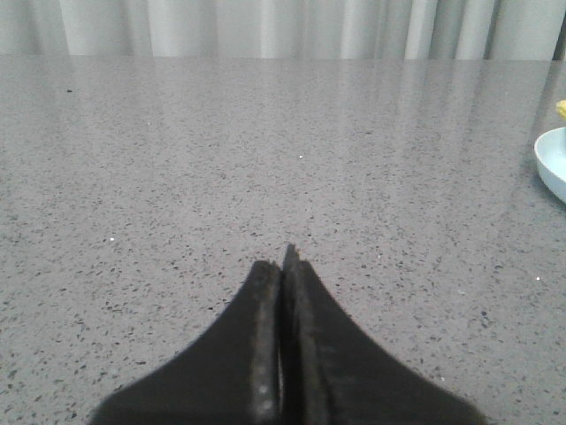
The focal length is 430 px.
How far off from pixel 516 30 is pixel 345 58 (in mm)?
282

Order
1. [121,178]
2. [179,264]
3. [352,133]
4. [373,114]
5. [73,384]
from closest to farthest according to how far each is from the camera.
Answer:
[73,384] → [179,264] → [121,178] → [352,133] → [373,114]

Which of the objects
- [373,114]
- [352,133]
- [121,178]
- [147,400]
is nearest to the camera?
[147,400]

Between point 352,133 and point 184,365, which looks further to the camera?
point 352,133

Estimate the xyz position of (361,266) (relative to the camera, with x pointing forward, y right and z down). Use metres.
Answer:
(0.234, 0.042, 0.039)

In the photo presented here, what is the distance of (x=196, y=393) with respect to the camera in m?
0.060

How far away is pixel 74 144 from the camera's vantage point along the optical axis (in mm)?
377

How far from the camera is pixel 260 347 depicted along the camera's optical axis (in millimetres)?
74

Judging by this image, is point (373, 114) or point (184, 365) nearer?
point (184, 365)

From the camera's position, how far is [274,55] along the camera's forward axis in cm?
71.4

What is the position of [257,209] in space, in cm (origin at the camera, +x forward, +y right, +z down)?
(28.5, -1.7, 1.1)

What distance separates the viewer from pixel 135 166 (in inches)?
13.41

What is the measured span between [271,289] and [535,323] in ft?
0.514

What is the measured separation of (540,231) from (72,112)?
1.426ft

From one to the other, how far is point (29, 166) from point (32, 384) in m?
0.218

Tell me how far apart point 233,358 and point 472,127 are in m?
0.418

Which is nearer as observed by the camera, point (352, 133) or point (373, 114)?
point (352, 133)

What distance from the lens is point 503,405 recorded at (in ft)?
0.532

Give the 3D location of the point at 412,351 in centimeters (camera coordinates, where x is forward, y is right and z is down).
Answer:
(18.4, 5.4, 6.6)

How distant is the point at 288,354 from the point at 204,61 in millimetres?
652

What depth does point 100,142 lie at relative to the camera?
1.254ft

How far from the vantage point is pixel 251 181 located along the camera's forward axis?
319 mm

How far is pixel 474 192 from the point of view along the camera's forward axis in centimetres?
30.8
